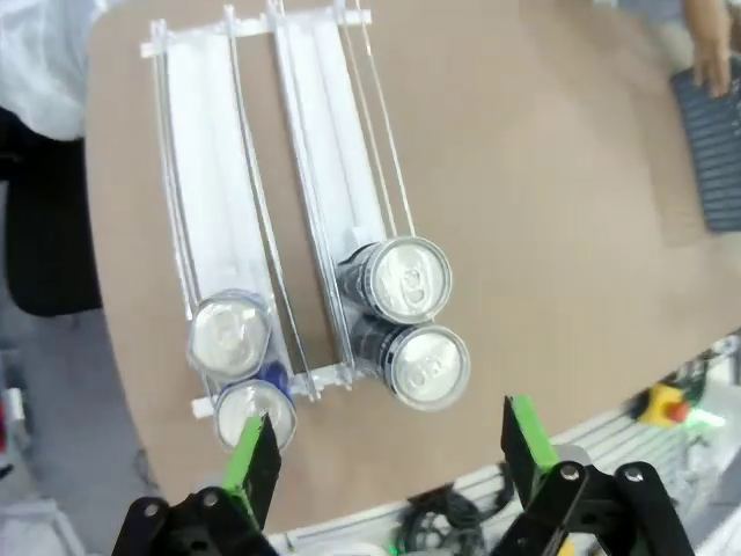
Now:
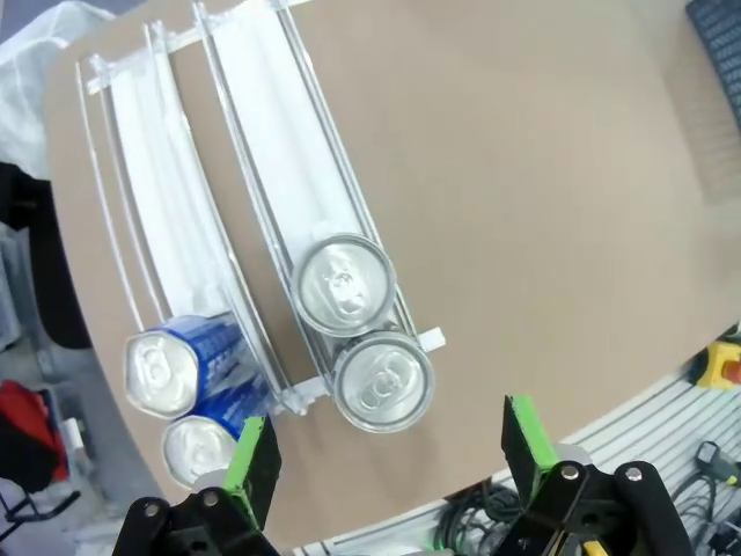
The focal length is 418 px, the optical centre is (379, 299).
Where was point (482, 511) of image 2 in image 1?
[441, 516]
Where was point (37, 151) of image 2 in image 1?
[43, 103]
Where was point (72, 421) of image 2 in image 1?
[15, 390]
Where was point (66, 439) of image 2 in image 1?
[7, 409]
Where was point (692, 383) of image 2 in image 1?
[635, 420]
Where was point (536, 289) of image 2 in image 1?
[523, 313]
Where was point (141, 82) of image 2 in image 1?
[200, 59]
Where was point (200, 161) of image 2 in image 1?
[249, 148]
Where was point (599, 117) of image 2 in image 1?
[592, 175]
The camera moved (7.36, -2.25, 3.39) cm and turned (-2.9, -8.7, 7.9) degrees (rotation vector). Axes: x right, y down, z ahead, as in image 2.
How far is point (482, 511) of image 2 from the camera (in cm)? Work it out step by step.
Same point in image 1: (441, 516)
Lens distortion: too large to triangulate
Depth by eye: about 51.7 cm
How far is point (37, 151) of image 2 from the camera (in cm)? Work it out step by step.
Same point in image 1: (43, 103)
Lens distortion: too large to triangulate
Depth by eye: about 56.1 cm
